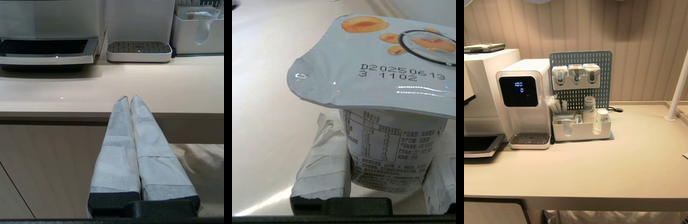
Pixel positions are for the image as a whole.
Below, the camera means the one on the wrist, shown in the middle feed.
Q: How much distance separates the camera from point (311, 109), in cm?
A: 37.4 cm, roughly.
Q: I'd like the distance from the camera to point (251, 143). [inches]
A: The camera is 14.2 in from point (251, 143).
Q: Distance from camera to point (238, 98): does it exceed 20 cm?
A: Yes
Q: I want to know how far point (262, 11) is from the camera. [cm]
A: Roughly 55.5 cm from the viewpoint.
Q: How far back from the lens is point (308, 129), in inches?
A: Close to 14.0 in.
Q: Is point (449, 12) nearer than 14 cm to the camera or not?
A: No
